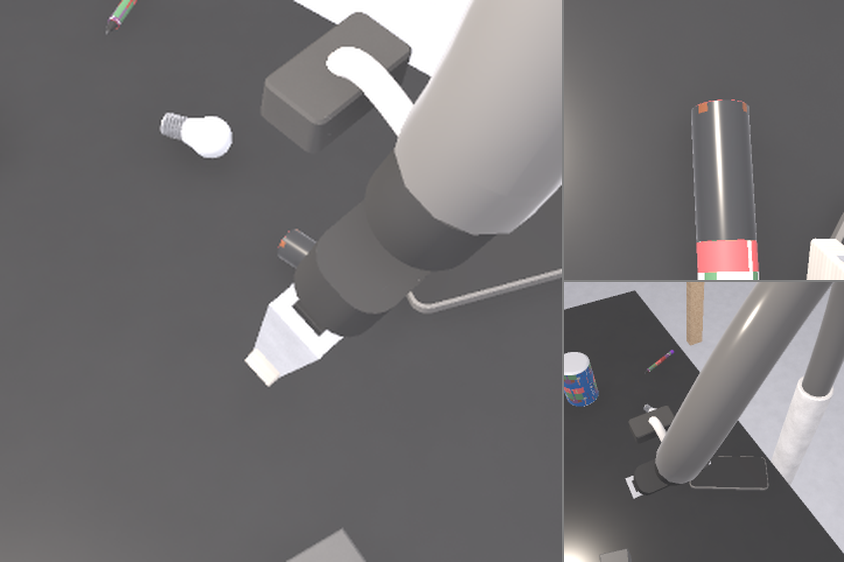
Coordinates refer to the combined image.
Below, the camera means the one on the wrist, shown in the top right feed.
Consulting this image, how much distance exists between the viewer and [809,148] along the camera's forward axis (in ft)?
0.679

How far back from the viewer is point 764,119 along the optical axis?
208mm

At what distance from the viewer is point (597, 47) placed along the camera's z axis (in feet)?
0.674

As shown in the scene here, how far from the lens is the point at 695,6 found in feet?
0.708

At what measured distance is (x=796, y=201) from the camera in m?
0.201

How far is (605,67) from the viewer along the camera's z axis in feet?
0.668
